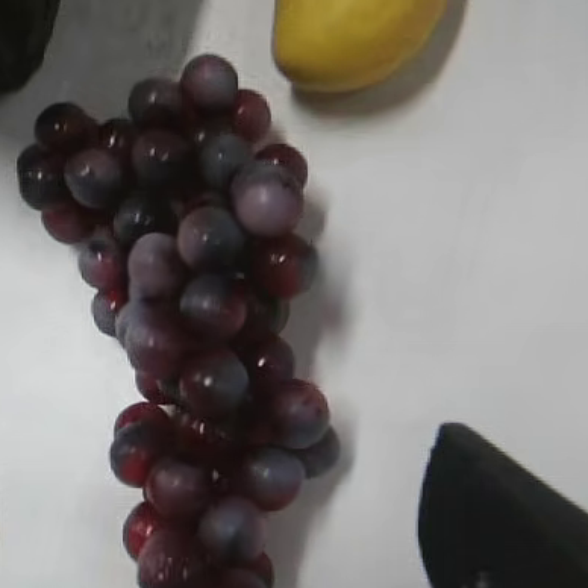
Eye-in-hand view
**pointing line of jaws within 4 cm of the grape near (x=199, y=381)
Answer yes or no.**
Yes.

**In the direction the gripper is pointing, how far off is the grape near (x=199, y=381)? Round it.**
7 cm.

